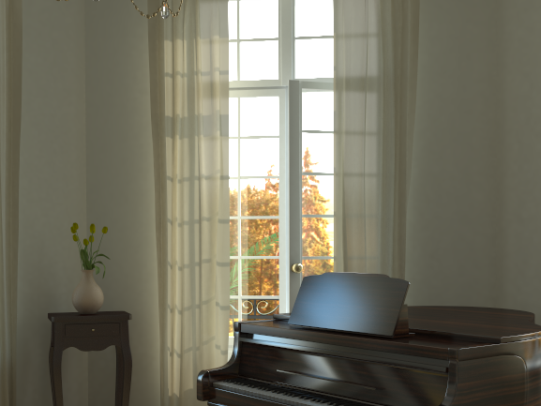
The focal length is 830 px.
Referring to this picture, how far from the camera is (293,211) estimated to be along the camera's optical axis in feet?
18.7

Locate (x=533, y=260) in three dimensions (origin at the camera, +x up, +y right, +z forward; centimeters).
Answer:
(-37, 166, 535)

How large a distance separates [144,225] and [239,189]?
0.75 metres

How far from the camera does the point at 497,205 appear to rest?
5570 mm

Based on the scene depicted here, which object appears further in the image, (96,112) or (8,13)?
(96,112)

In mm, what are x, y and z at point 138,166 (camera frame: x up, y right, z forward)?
(255, -927, 5819)

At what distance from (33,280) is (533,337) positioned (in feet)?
10.9

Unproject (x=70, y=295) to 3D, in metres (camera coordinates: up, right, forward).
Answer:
(-0.65, -1.40, 5.73)

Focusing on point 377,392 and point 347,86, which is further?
point 347,86

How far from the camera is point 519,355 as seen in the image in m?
3.62

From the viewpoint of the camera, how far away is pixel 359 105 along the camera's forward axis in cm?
552

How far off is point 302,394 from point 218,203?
1.93 m

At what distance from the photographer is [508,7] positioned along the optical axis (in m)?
5.57

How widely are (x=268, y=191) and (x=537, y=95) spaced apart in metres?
1.91

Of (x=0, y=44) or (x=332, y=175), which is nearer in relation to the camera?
(x=0, y=44)

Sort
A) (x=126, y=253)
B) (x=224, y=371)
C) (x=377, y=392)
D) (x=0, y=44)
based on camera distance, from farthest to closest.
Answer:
(x=126, y=253), (x=0, y=44), (x=224, y=371), (x=377, y=392)

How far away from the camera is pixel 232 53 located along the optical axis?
6.12m

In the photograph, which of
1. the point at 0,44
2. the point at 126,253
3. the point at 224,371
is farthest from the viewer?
the point at 126,253

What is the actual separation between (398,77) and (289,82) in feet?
2.40

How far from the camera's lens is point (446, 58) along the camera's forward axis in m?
5.65

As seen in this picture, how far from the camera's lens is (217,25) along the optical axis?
567cm

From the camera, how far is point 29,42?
563 centimetres

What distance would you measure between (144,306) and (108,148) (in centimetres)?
114
